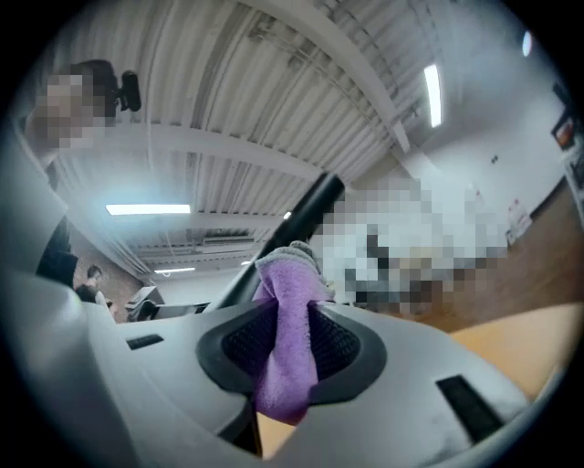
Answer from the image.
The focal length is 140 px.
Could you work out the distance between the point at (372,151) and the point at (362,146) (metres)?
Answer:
0.367m.
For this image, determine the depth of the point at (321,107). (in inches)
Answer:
59.4in.
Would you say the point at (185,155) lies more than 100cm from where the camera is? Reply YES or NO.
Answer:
YES.
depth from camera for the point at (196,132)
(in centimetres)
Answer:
122.7cm.
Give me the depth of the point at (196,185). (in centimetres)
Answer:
198.0cm.
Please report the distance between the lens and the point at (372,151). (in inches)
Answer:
98.2in.
